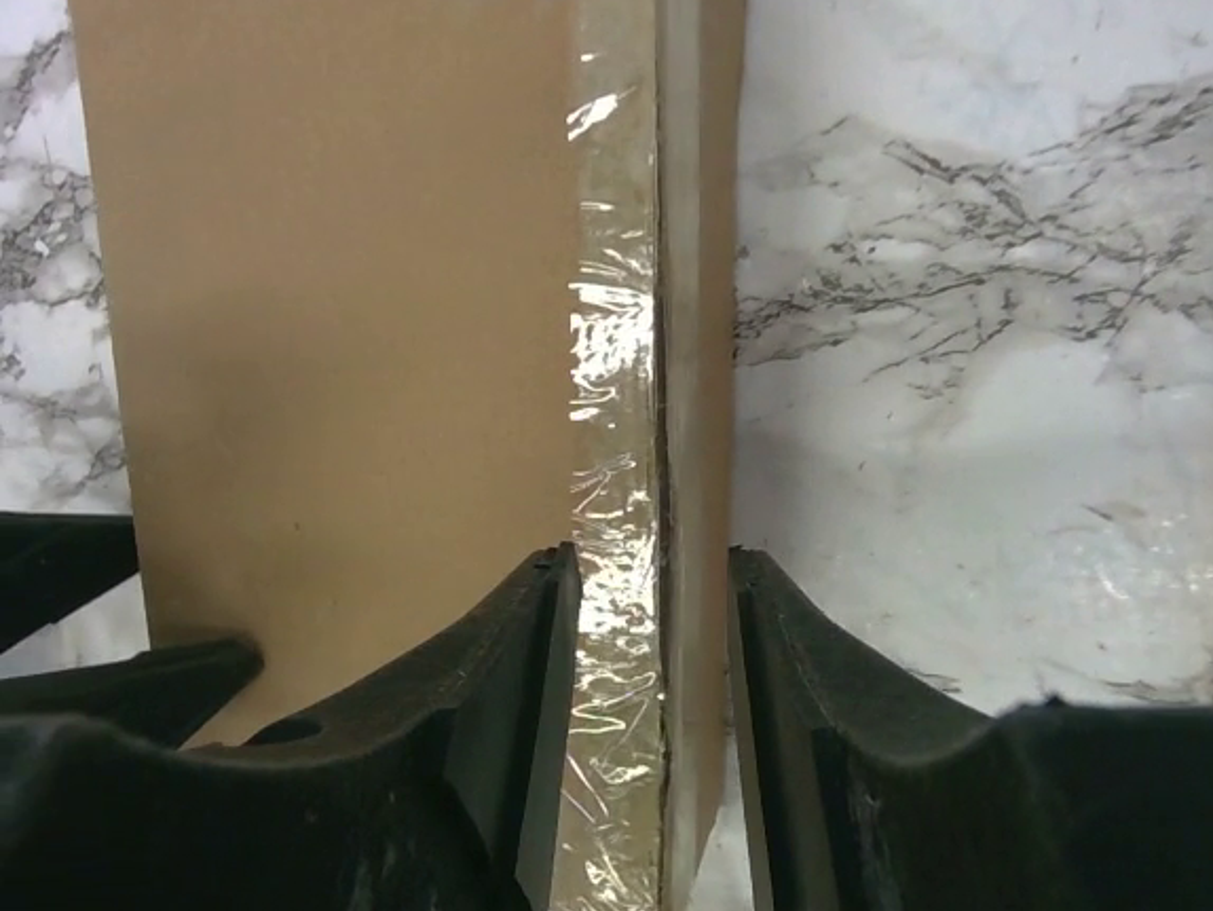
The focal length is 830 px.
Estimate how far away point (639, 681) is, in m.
0.207
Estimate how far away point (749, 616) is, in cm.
12.0
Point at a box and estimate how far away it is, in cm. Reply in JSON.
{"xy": [415, 184], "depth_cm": 20.4}
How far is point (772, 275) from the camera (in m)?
0.241
